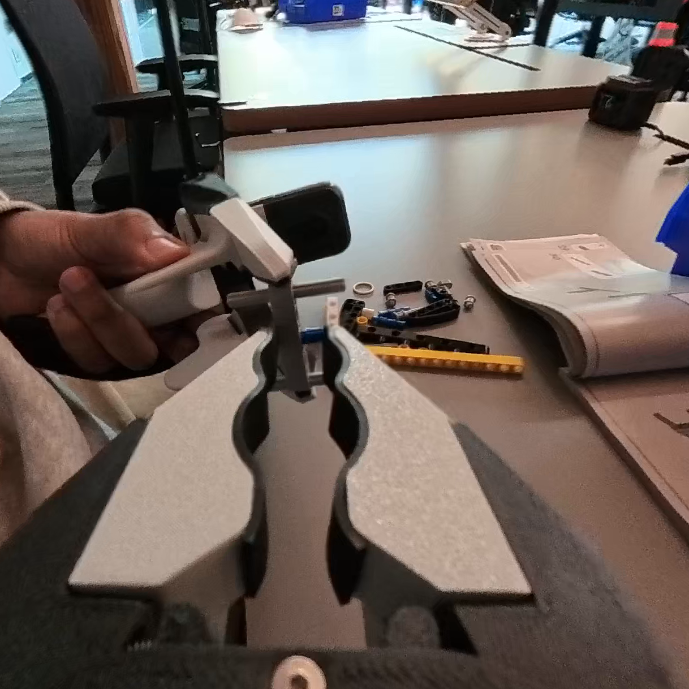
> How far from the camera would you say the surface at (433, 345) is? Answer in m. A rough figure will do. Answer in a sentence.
It's 0.30 m away.
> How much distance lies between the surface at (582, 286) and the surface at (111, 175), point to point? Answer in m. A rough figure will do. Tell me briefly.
Just about 1.01 m.
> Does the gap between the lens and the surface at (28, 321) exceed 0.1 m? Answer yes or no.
Yes
